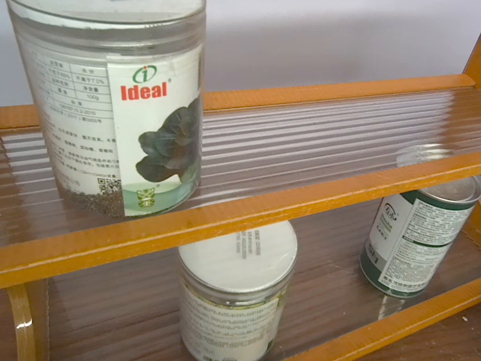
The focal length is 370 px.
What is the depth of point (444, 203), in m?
0.297
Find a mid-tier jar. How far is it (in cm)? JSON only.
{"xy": [106, 82], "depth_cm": 15.5}
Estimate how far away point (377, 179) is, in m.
0.258
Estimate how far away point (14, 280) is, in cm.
16.3
